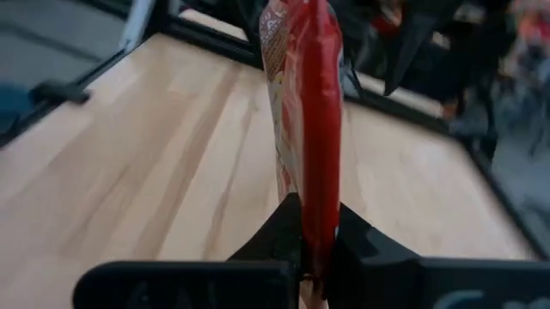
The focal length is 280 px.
estimated depth of the popcorn bag at (302, 121): 72 mm
measured depth of pixel (61, 137): 310 mm
farther from viewpoint pixel (473, 284) vs pixel (98, 95): pixel (98, 95)
pixel (190, 188) compared to pixel (305, 102), nearer: pixel (305, 102)
pixel (146, 175) camera distance: 311 mm
pixel (206, 44) distance from viewpoint: 569 mm
